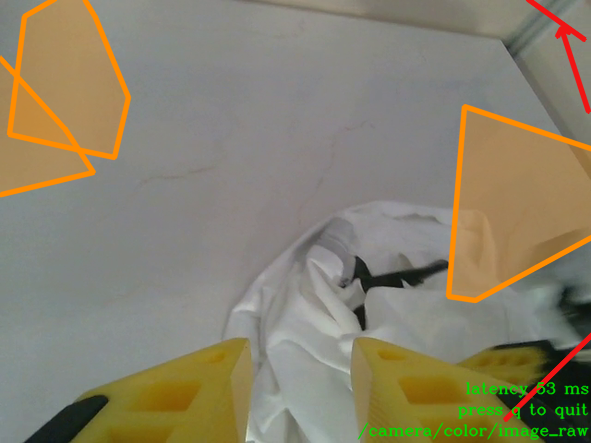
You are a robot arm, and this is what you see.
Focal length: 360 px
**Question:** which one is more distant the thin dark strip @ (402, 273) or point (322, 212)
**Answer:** point (322, 212)

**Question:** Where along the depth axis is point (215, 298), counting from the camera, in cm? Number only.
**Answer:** 31.7

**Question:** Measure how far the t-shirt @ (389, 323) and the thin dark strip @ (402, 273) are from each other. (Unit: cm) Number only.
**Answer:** 5.2

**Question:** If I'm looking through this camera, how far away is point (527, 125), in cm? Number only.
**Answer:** 61.7

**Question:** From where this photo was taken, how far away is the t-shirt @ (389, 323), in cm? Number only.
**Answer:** 27.5

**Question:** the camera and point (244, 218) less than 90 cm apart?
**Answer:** yes

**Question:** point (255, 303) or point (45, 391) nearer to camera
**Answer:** point (45, 391)

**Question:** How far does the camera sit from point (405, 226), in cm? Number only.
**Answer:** 42.2

